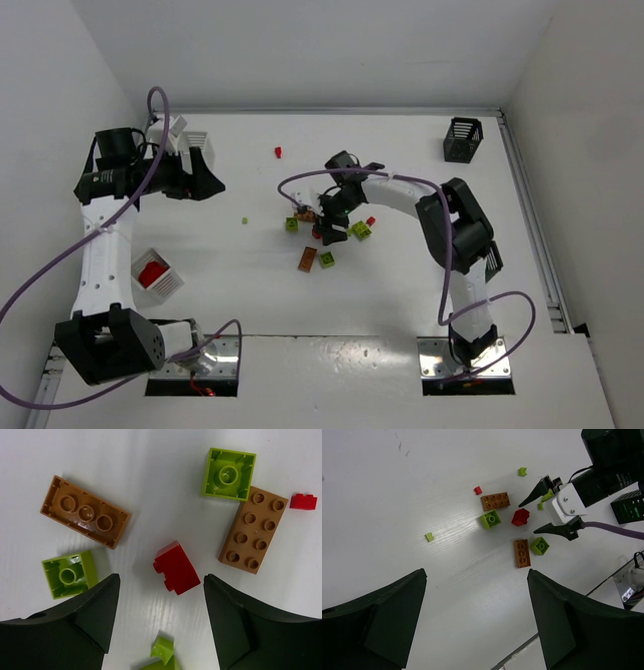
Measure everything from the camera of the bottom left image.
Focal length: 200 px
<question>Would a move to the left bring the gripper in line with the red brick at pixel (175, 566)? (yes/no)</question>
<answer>No.</answer>
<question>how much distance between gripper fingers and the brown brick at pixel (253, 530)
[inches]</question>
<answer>3.2 inches.</answer>
